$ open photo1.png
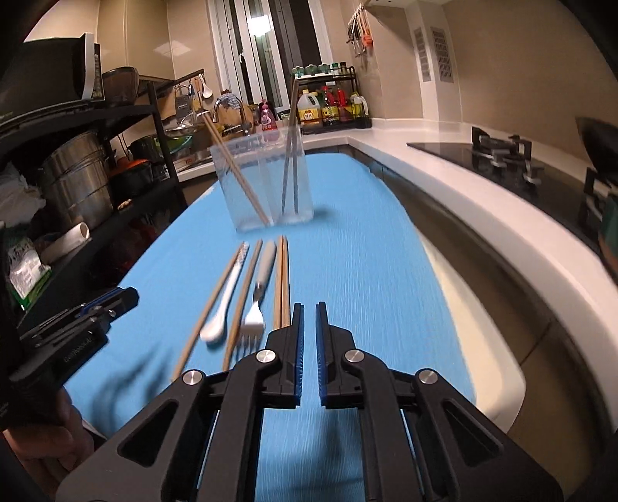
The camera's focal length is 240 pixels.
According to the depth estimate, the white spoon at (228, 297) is 0.250 meters from the camera.
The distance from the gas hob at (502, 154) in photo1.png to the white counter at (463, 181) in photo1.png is 0.134 meters.
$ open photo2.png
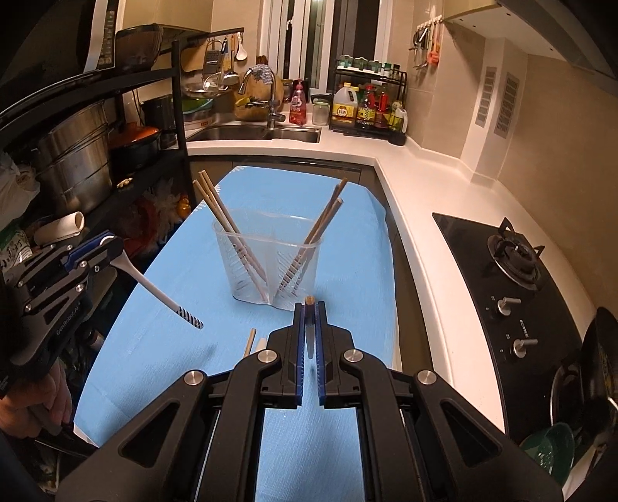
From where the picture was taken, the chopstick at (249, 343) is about 0.341 meters away.
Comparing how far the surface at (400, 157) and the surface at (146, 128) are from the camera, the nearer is the surface at (146, 128).
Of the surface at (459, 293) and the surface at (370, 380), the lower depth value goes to the surface at (370, 380).
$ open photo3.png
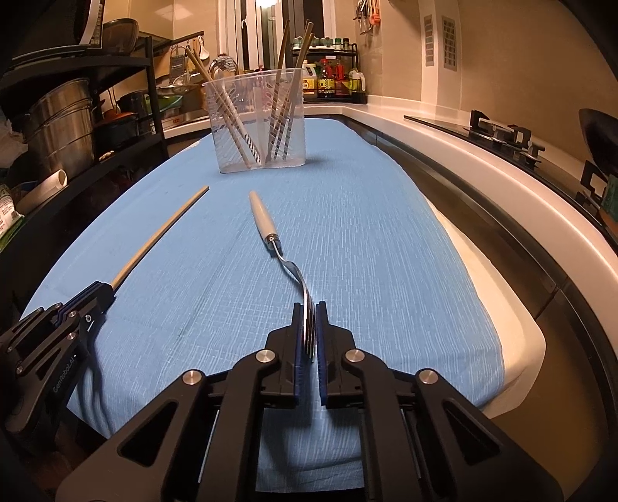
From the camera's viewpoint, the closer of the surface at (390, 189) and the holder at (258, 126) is the surface at (390, 189).
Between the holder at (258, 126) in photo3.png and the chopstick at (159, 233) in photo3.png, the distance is 0.214 meters.
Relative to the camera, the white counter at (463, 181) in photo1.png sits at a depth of 0.302 meters.
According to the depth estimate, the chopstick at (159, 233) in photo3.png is 0.213 meters from the camera.
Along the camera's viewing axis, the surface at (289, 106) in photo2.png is 1.207 meters out.
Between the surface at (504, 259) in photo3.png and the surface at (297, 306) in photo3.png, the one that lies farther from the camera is the surface at (504, 259) in photo3.png.
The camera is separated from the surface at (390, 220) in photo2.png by 0.699 meters.
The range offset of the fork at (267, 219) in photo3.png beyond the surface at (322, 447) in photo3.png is 0.128 meters.
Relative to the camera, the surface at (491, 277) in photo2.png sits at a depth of 0.403 meters.
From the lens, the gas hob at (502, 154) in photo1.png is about 0.300 meters away.
